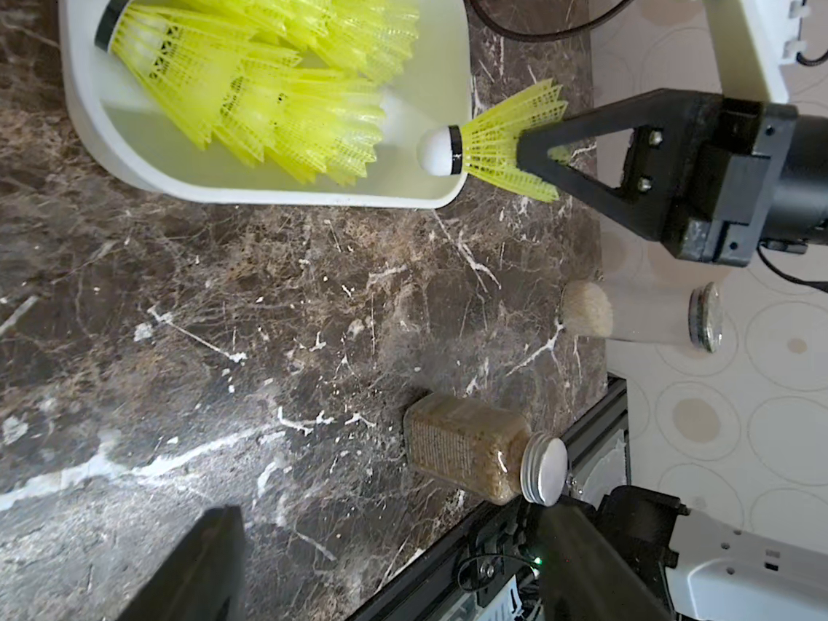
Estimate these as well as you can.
Operator: Looking at the image, how far left or right of the fingertips is the silver lid in inches? Roughly is fine. Format: JSON Use signs: + is right.
Robot: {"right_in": 4}
Operator: Report the distance the silver lid lies ahead of the fingertips along the gripper's heading. (in inches) Roughly is fine. Format: JSON
Robot: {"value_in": 6}
